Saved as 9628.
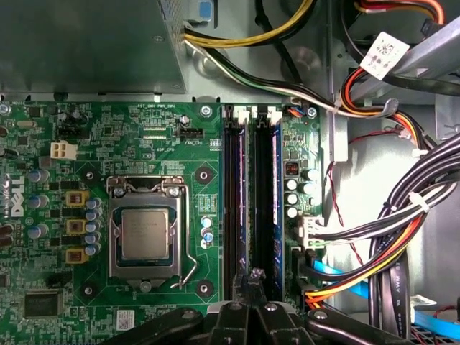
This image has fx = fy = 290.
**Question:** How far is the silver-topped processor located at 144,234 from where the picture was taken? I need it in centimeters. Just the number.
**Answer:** 18.2

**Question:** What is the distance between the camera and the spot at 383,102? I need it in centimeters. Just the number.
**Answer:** 18.9

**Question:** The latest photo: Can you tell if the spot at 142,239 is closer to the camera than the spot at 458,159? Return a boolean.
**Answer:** false

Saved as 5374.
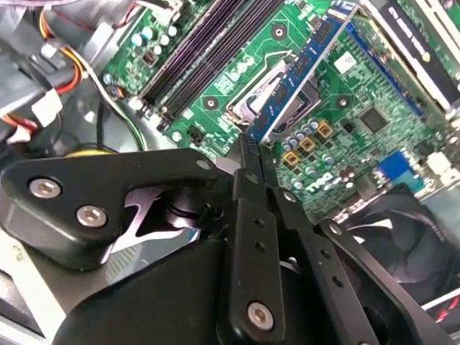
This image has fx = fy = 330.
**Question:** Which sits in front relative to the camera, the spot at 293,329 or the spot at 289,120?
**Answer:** spot at 293,329

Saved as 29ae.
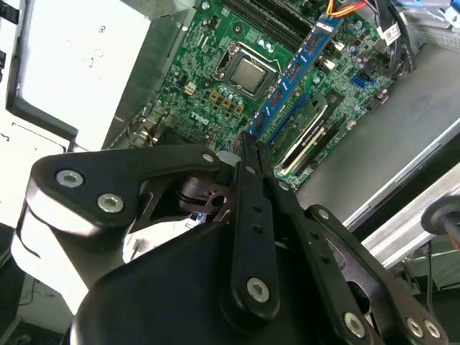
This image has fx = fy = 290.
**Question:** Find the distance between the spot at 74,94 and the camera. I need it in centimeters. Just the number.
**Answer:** 23.2

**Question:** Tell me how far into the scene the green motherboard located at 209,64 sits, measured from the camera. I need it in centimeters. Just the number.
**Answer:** 35.1

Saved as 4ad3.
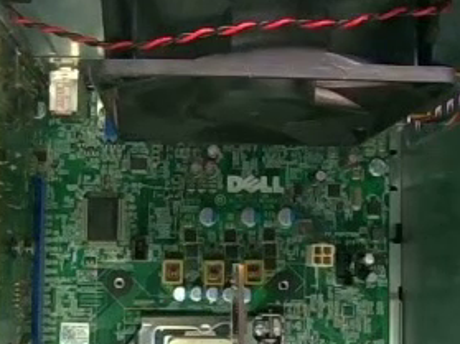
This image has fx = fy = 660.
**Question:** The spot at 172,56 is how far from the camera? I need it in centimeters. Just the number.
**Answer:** 16.2

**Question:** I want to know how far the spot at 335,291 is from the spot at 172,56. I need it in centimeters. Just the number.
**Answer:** 17.4

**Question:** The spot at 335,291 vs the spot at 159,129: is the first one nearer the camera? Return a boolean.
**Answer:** false

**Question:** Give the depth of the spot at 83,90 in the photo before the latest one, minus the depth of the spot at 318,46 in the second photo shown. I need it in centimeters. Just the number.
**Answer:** 5.8

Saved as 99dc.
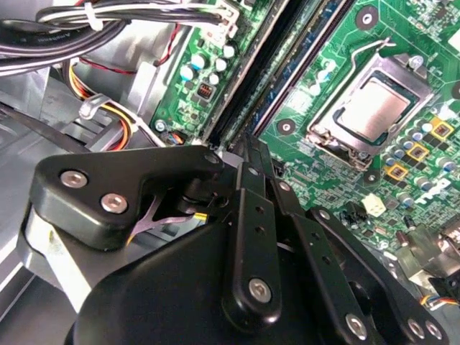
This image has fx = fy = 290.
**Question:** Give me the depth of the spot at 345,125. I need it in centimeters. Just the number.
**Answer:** 18.1

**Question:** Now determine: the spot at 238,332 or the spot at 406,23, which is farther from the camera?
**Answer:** spot at 406,23

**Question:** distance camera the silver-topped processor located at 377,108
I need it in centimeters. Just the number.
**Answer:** 17.3

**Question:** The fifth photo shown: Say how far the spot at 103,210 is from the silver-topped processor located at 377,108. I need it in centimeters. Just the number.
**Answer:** 16.6

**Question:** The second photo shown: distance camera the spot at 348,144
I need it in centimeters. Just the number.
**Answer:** 28.2

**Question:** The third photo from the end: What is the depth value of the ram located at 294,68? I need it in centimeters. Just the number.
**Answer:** 16.7

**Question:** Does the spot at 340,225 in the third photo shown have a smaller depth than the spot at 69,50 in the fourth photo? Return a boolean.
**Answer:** true

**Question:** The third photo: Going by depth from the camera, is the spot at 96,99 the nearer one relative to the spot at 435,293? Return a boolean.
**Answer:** true

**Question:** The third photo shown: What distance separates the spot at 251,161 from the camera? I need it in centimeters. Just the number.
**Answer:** 13.9

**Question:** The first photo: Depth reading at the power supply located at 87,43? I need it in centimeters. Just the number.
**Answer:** 13.0

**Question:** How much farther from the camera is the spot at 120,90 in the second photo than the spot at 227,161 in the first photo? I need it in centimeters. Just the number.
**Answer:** 7.4

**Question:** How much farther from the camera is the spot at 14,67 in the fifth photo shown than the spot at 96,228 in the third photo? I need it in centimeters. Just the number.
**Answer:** 4.9

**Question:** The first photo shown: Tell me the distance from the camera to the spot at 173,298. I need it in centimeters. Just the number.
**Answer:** 18.7

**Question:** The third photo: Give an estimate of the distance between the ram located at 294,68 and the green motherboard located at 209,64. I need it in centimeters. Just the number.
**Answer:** 20.7

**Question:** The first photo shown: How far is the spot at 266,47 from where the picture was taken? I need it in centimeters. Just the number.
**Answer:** 20.8

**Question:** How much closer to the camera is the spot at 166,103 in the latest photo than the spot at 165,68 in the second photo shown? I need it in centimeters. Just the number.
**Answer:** 5.7

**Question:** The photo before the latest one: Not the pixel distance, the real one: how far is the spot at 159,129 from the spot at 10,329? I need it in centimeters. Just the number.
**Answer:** 9.4

